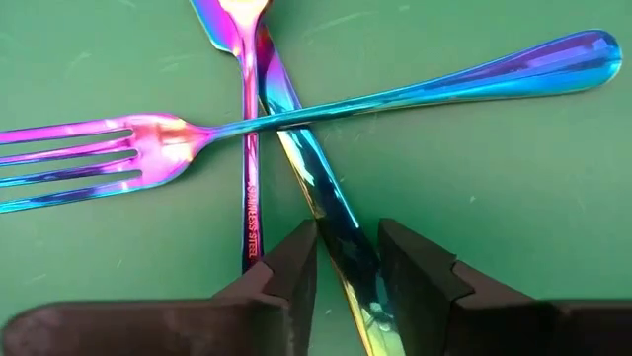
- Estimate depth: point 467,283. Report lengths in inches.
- 2.5 inches
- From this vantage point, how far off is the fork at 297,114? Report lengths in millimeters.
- 102 millimeters
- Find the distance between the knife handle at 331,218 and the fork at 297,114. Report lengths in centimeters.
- 3.5 centimeters
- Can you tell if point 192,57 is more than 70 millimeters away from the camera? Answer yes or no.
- yes
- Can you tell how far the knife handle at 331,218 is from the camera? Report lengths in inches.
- 4.1 inches
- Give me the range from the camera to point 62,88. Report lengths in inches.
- 4.3 inches
